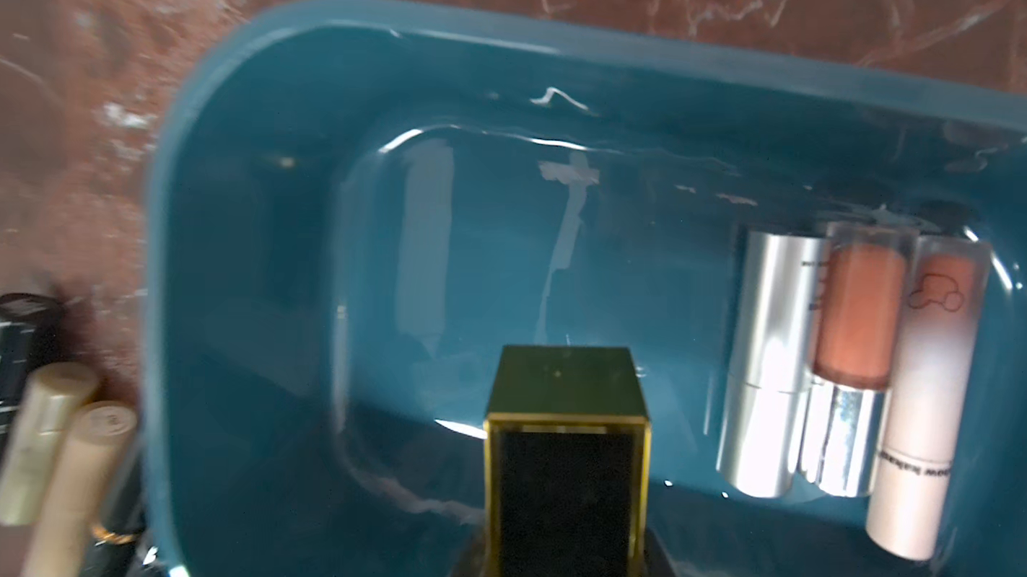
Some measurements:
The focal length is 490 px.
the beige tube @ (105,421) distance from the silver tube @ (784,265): 25.4 cm
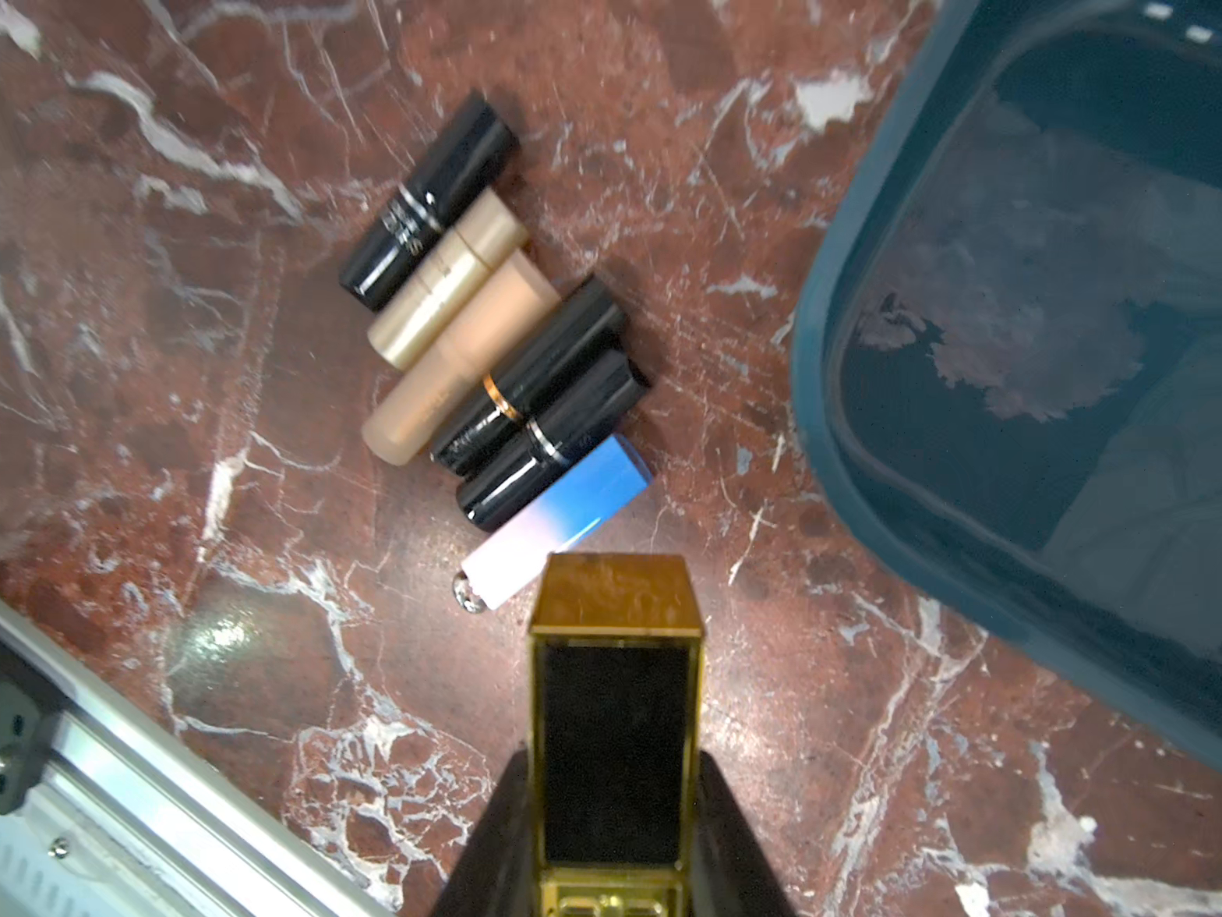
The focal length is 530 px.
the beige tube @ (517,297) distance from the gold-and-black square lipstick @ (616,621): 12.8 cm
